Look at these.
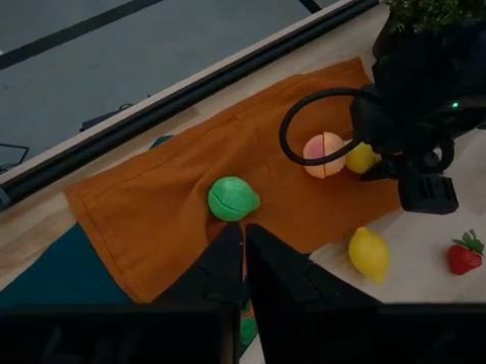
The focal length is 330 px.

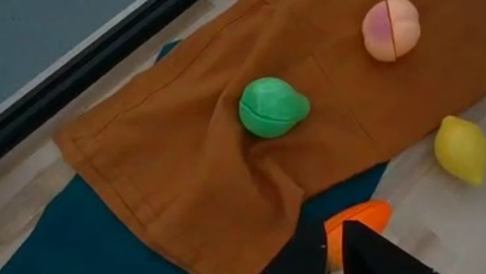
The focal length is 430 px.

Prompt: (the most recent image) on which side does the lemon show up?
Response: right

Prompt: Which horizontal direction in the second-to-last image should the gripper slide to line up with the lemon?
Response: right

